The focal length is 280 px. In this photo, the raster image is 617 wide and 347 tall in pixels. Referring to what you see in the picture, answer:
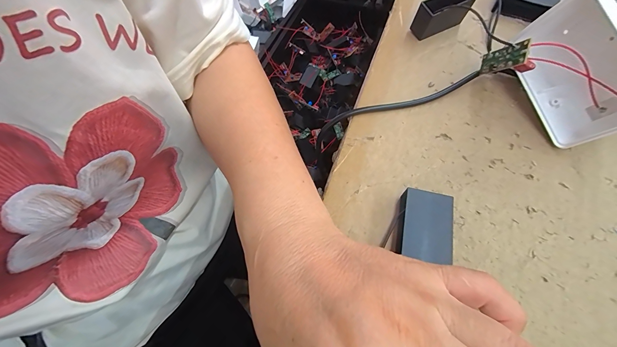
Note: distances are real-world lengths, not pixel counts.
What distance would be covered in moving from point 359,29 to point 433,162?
0.632 meters

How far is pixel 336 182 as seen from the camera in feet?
0.658

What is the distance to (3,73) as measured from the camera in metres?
0.131

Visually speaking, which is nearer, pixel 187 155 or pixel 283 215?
pixel 283 215

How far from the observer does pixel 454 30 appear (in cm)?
26.7

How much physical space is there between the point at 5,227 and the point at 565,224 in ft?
1.091

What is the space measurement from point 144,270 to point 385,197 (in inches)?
8.26

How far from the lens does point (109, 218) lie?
21.5 centimetres

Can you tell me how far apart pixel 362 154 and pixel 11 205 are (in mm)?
213

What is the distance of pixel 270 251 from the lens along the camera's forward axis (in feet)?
0.440

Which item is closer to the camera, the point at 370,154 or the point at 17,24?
the point at 17,24

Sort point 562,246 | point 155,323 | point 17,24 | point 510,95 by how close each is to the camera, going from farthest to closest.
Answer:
point 155,323 > point 510,95 > point 562,246 > point 17,24

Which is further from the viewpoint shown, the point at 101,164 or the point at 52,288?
the point at 52,288

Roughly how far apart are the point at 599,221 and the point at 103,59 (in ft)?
1.044

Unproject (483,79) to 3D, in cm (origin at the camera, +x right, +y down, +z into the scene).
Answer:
(14.7, -7.9, 23.4)

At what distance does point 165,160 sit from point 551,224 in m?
0.289

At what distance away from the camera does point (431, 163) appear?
0.203m

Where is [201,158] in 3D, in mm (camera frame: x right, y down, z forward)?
(-106, -15, 278)

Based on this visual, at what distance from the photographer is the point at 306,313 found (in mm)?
106

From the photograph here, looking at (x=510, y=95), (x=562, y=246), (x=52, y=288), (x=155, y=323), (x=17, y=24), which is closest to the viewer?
(x=17, y=24)

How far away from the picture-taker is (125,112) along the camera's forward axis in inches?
6.83

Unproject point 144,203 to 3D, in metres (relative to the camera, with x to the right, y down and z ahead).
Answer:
(-0.143, 0.026, 0.242)

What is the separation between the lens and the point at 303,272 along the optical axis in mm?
122
